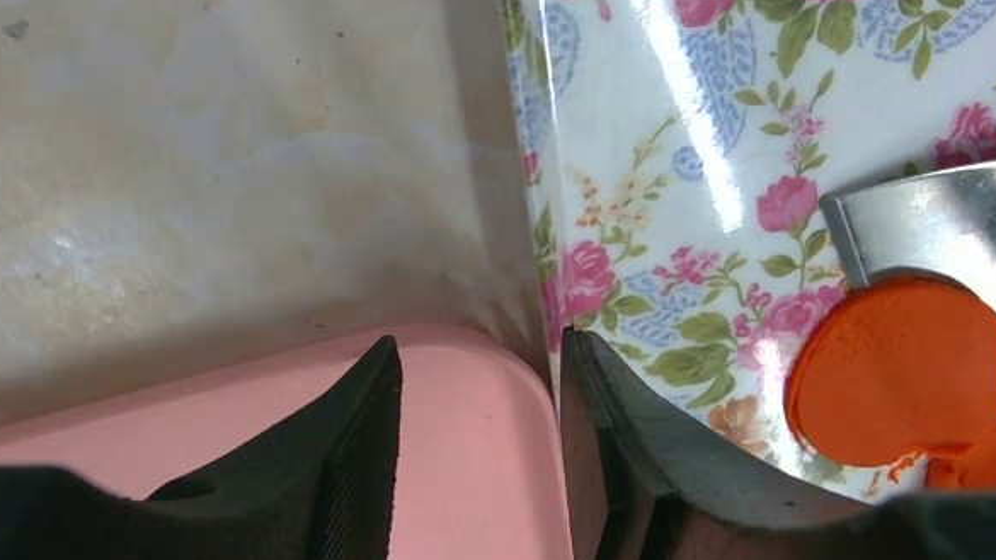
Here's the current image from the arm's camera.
Prompt: distance left right from fingers to the flat orange-red disc at (894, 366)? Roughly is fine.
Response: right: 4 inches

Prompt: Depth to the flat orange-red disc at (894, 366), please. Roughly is fine.
Response: around 8 inches

